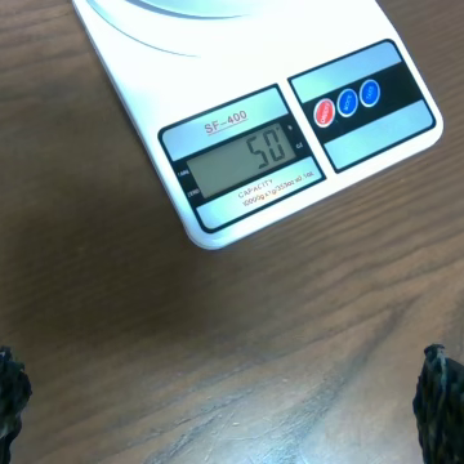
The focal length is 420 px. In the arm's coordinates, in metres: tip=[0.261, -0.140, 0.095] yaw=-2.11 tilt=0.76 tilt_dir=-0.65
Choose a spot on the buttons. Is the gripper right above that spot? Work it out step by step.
Buttons: at (347, 99)
Going straight down, the gripper lands at: (199, 371)
Gap right in the image ≈ 0.072 m
Gap up in the image ≈ 0.135 m
Image right, in the arm's axes = (cos(yaw), sin(yaw)) = (cos(-2.11), sin(-2.11)) = (-0.513, -0.858)
Image up, in the arm's axes = (-sin(yaw), cos(yaw)) = (0.858, -0.513)
Move = gap right * image right + gap up * image up = 0.072 * (-0.513, -0.858) + 0.135 * (0.858, -0.513) = (0.079, -0.131) m
New position = tip + move = (0.261, -0.140) + (0.079, -0.131) = (0.340, -0.271) m
Length of the move = sqrt(0.079^2 + (-0.131)^2) = 0.153 m
Lined up (within 0.02 m)? 0.153 >= 0.02, so no
